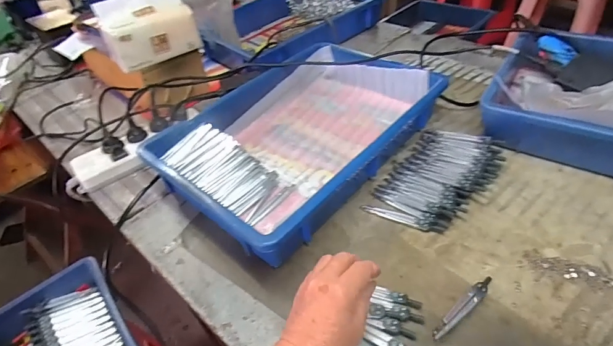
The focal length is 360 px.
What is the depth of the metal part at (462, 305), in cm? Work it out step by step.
Opposite edges: (491, 278), (433, 339)
Real size ≈ 9.0 cm
Size in the image = sqrt((491 - 433)^2 + (339 - 278)^2) = 84 px
Distance from the camera = focal length * real size / size in the image = 360 * 9.0 / 84 = 38.6 cm
